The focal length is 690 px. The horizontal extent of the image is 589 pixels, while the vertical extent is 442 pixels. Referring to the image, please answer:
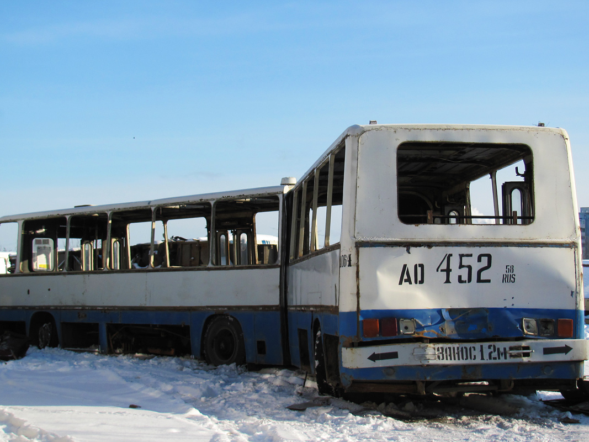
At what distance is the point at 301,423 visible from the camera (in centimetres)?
648

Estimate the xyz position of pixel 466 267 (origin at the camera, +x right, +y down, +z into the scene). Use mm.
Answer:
(1633, 437, 6568)

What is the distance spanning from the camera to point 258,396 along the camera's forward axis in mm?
8290

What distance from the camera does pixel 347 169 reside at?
6.71 metres

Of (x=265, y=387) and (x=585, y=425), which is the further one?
(x=265, y=387)

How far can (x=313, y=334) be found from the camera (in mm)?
8265

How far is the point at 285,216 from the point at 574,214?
500 centimetres

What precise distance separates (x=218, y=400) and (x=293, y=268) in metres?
2.39

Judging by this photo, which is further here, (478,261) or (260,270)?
(260,270)

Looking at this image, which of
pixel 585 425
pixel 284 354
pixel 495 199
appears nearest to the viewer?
pixel 585 425

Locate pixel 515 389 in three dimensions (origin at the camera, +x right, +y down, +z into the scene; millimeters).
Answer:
(2168, 1650, 6802)

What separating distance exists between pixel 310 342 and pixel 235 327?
10.5 ft

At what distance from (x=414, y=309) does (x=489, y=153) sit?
6.77 ft

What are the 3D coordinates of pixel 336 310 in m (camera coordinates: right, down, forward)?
(0.41, 0.87, 6.77)

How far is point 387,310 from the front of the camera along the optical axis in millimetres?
6390

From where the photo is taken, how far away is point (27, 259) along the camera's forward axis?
15.3 meters

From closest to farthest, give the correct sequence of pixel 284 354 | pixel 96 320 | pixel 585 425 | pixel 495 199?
pixel 585 425, pixel 495 199, pixel 284 354, pixel 96 320

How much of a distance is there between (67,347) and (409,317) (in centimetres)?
983

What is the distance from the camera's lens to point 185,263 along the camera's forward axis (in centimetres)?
1264

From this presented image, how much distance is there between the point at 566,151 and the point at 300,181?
3.83 m

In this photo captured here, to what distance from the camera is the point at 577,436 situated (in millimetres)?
5915

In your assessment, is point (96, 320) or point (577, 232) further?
point (96, 320)

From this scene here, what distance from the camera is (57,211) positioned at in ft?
48.2
